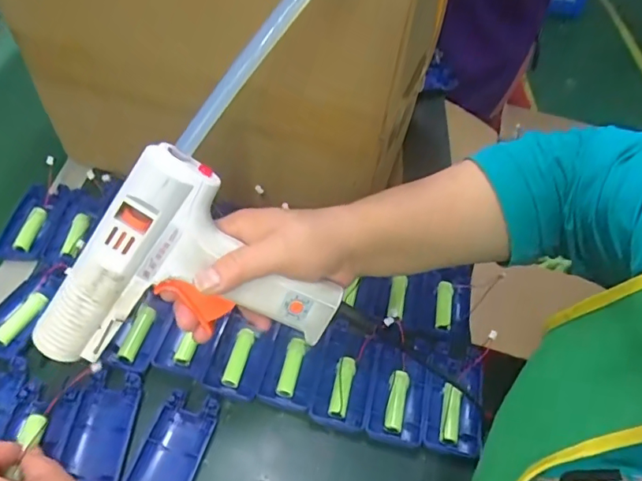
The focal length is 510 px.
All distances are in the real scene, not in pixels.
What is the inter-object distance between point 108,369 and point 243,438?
4.81 inches

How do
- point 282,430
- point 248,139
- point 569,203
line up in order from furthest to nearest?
1. point 248,139
2. point 282,430
3. point 569,203

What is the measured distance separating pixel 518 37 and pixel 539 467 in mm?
775

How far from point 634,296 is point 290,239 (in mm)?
193

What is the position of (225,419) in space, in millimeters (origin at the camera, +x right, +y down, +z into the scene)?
(-76, 143, 408)

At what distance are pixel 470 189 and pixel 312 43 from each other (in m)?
0.15

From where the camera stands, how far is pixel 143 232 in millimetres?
332

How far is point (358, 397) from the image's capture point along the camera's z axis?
1.374ft

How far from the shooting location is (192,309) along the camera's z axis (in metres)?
0.36

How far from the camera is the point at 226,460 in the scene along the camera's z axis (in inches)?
15.34

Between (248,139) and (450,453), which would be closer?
(450,453)

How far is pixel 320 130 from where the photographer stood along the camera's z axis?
0.44 m

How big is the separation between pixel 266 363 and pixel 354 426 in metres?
0.09

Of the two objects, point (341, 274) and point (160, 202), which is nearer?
point (160, 202)

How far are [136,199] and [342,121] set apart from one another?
188 millimetres

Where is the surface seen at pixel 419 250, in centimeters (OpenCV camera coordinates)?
(7.4, 0.7, 38.4)

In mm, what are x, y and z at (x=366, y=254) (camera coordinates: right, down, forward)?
(32, 10, 364)

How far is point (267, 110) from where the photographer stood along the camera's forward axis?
0.44m

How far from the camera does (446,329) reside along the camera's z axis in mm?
466

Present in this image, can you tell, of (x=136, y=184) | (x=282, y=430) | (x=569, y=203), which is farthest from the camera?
(x=282, y=430)

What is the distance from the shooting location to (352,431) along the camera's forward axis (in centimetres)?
39.9

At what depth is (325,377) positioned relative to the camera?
0.43 m
